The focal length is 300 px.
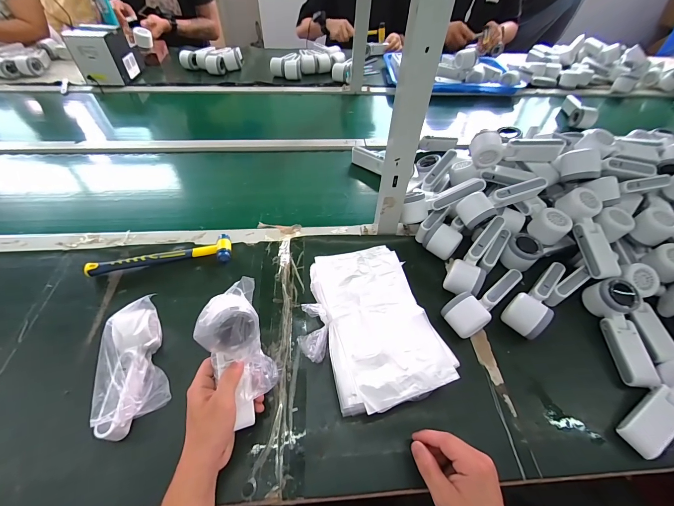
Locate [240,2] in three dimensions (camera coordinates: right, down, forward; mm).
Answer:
(-711, -1845, 2227)

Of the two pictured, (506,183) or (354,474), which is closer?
(354,474)

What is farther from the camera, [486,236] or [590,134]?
[590,134]

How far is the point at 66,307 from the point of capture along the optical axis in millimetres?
508

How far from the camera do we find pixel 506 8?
1428 mm

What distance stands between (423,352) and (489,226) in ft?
0.920

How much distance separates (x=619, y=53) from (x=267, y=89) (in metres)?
1.366

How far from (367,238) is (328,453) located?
367mm

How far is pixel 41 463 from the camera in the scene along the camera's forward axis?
370 mm

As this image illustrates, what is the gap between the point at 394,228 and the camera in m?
0.598

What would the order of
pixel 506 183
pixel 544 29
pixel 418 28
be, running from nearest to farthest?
pixel 418 28
pixel 506 183
pixel 544 29

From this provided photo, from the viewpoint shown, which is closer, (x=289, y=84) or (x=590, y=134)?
(x=590, y=134)

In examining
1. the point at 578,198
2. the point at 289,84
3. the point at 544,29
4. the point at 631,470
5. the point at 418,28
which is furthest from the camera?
the point at 544,29

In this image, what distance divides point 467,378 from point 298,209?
461mm

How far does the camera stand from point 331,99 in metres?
1.135

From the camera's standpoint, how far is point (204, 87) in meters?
1.053

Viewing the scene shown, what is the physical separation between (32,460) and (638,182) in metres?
1.032

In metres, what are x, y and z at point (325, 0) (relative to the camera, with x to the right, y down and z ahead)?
(-0.054, -1.124, 1.348)

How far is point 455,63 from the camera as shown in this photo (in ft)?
3.500

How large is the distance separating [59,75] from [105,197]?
0.817 metres

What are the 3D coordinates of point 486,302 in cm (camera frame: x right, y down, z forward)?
(24.3, 8.2, 49.2)

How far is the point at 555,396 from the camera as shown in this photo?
0.441 meters

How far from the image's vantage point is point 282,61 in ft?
3.500
